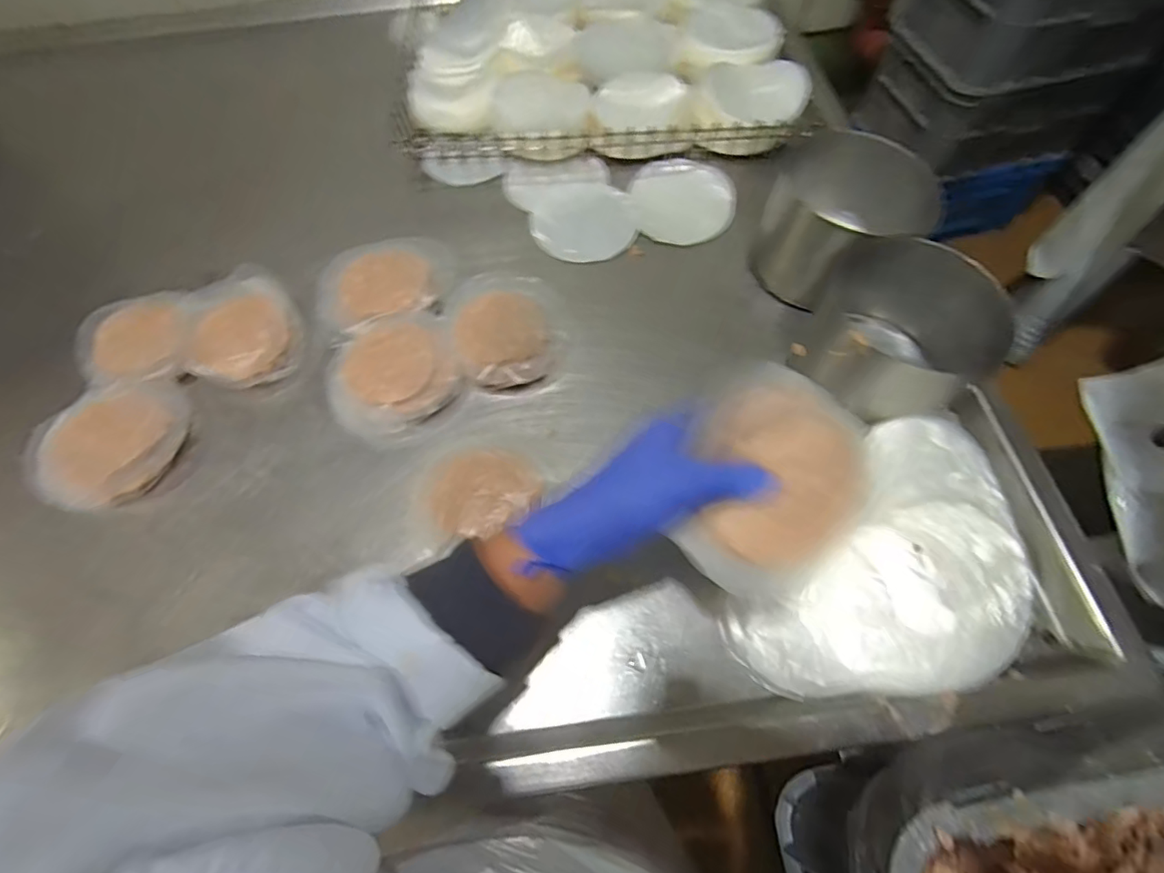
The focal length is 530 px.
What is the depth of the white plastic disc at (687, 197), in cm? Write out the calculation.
Edge pixels: (629, 202), (736, 202)
Real span ≈ 12.7 cm
Span in the image = 736 - 629 = 107 px
Distance from the camera = focal length · real span / span in the image = 530 · 12.7 / 107 = 62.9 cm
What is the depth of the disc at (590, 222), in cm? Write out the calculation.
Edge pixels: (528, 224), (636, 224)
Real span ≈ 12.7 cm
Span in the image = 636 - 528 = 108 px
Distance from the camera = focal length · real span / span in the image = 530 · 12.7 / 108 = 62.3 cm
